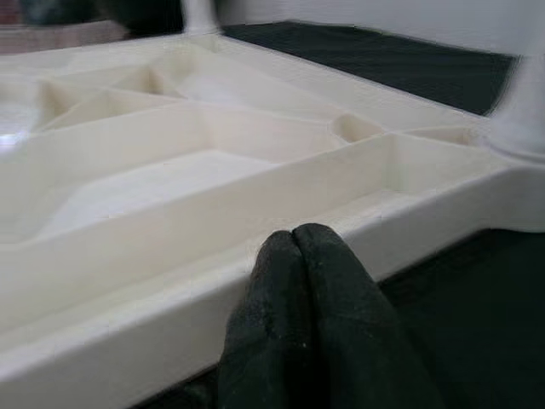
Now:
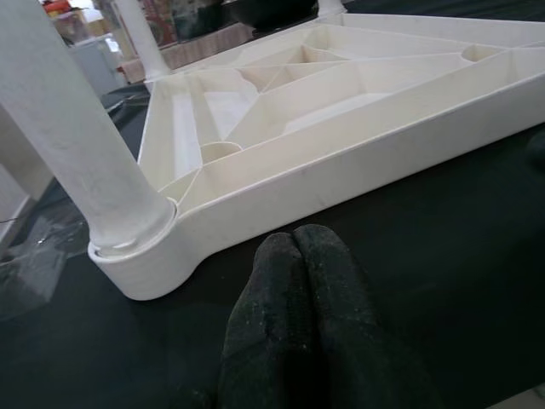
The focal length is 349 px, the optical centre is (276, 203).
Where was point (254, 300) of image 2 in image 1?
on the gripper
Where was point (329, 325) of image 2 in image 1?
on the gripper
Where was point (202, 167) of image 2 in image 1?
out of view
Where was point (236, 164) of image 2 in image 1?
out of view
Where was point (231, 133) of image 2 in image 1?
out of view
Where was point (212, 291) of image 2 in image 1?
out of view
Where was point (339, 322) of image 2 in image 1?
on the gripper
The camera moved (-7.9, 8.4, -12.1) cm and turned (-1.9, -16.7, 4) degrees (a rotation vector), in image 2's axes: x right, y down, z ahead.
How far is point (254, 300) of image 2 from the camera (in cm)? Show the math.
In image 1: it moves with the camera, so can't triangulate
Depth by eye: about 6.7 cm
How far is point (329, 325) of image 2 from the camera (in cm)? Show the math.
In image 1: it moves with the camera, so can't triangulate
Depth by eye: about 6.0 cm
